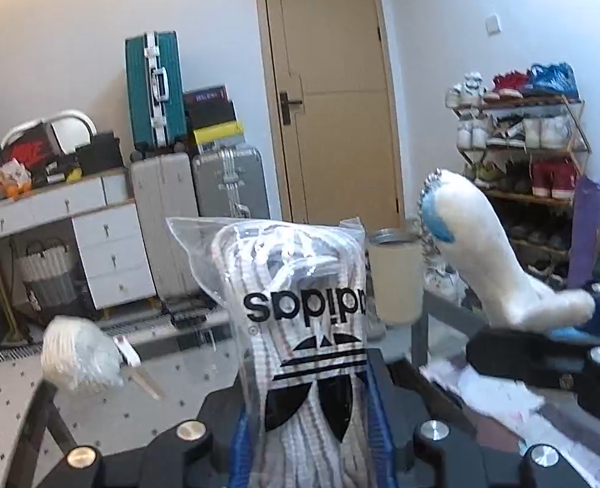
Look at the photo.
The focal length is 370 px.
Pixel (397, 412) is how far from the wooden door seen at (329, 85)? I need it in feet.

The distance is about 8.1 ft.

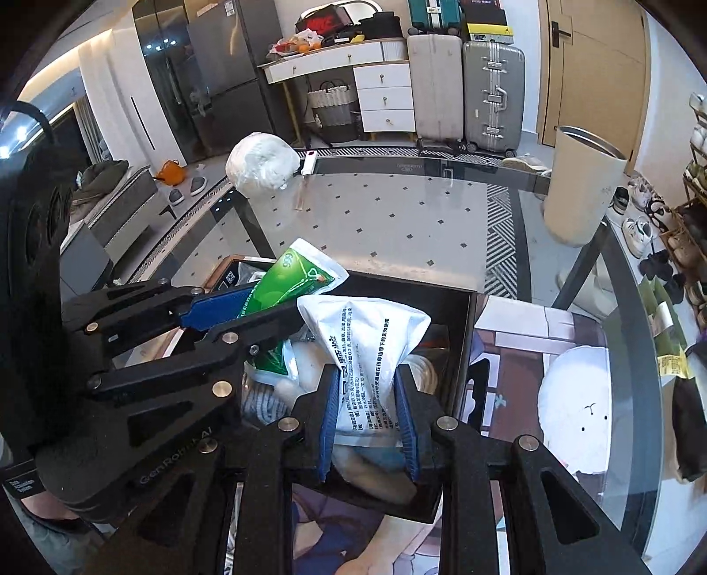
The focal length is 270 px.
Pixel (428, 468) is how far from the white plush seen at (574, 398)? I need it in feet.

The distance is about 0.6 ft.

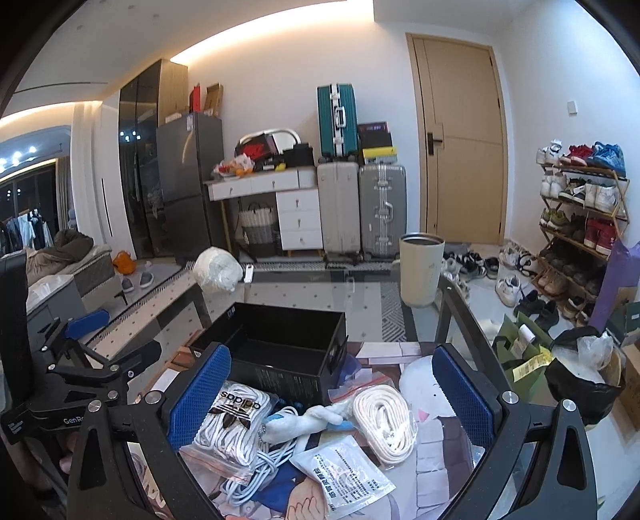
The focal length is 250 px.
Pixel (305, 226) is how far from pixel (457, 376)? I need it in feet.

The distance is about 6.1 ft.

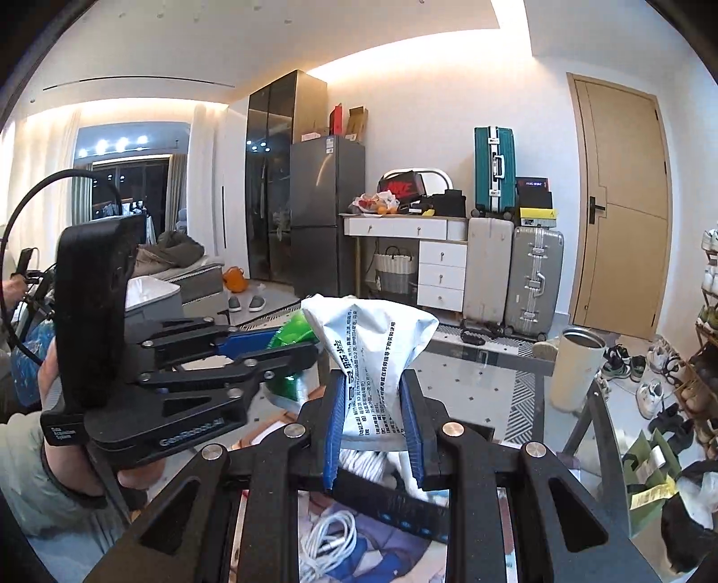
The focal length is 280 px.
The white packet seen at (374, 354) is how far from pixel (434, 285)? I need it in feet.

The distance is about 6.1 ft.

